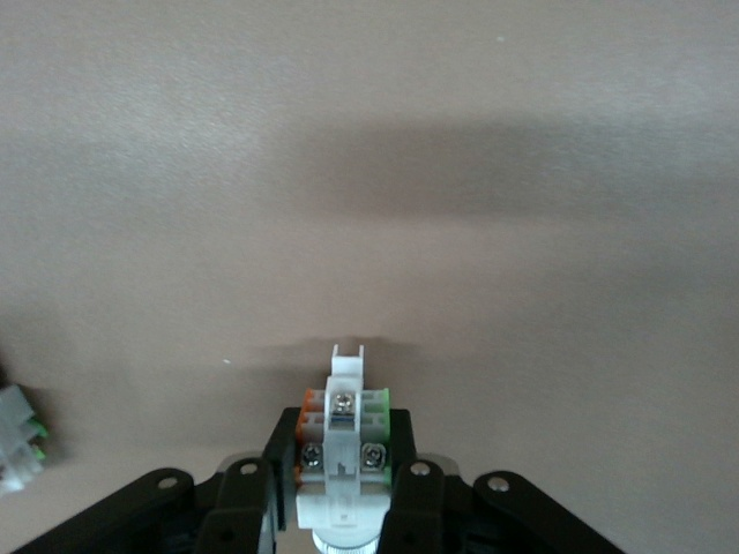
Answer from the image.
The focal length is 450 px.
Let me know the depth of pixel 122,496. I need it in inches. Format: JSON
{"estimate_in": 4.1}
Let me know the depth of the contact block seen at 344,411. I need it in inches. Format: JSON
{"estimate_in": 5.5}
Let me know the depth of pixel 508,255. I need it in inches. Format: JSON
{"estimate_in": 6.3}
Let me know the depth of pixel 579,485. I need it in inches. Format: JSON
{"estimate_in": 7.4}
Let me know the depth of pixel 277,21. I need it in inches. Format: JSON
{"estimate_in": 5.4}
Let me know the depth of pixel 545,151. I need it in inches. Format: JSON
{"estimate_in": 5.9}
